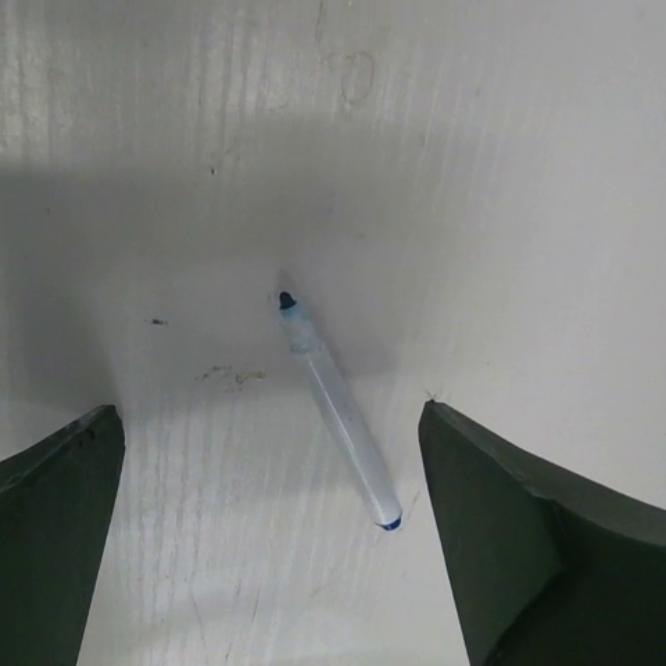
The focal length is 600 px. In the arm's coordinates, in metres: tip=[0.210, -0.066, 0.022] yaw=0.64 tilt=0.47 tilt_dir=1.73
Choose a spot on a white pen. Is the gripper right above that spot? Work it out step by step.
White pen: pixel (307, 346)
Spot straight below the gripper: (261, 383)
Offset right in the image ≈ 0.013 m
Offset up in the image ≈ 0.010 m
Image right, in the arm's axes = (cos(yaw), sin(yaw)) = (cos(0.64), sin(0.64)) = (0.802, 0.597)
Image up, in the arm's axes = (-sin(yaw), cos(yaw)) = (-0.597, 0.802)
Move = offset right × image right + offset up × image up = 0.013 × (0.802, 0.597) + 0.010 × (-0.597, 0.802) = (0.004, 0.016) m
Goal = tip + move = (0.210, -0.066) + (0.004, 0.016) = (0.214, -0.050) m
Distance to move = √(0.004² + 0.016²) = 0.016 m
Lined up (within 0.02 m)? 0.016 < 0.02, so yes
